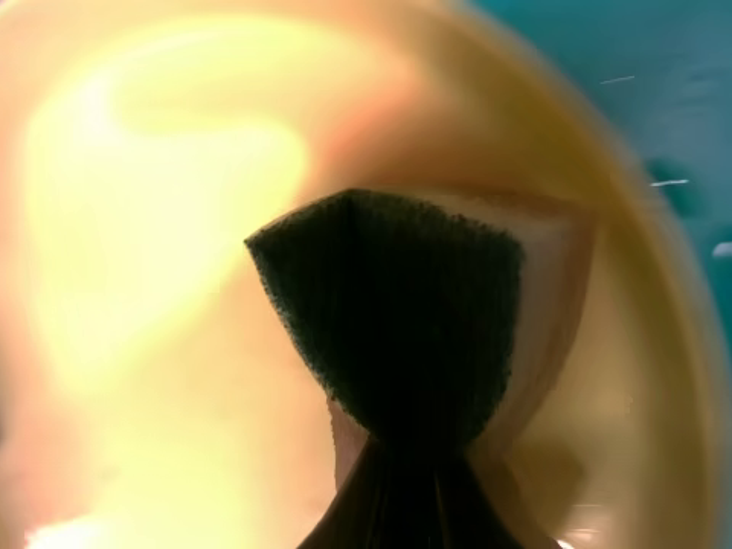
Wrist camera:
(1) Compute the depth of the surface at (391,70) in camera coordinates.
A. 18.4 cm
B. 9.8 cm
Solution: B
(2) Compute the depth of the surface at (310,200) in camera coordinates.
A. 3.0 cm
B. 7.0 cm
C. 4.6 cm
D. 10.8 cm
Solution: D
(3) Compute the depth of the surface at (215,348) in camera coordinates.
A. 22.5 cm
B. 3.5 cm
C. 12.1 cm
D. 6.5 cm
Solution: C
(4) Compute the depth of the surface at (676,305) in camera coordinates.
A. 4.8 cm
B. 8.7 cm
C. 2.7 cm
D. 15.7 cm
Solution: B
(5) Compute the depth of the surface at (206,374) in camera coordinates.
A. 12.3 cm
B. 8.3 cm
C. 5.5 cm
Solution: A
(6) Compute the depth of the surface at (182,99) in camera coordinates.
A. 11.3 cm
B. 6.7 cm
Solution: A
